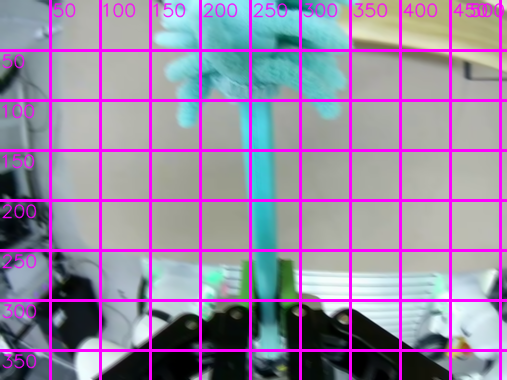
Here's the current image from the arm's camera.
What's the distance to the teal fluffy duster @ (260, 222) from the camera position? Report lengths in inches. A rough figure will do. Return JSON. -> {"result_in": 5}
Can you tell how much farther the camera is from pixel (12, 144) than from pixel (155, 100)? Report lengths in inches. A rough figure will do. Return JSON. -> {"result_in": 39}
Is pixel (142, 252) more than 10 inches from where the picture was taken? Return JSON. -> {"result": true}
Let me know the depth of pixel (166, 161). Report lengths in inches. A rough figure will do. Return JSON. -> {"result_in": 20}
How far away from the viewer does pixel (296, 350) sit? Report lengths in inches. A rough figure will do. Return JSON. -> {"result_in": 3}
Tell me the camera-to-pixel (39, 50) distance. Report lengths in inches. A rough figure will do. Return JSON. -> {"result_in": 51}
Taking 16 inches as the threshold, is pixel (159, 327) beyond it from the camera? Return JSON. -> {"result": true}
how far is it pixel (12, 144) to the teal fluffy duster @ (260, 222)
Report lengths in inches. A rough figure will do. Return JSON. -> {"result_in": 87}
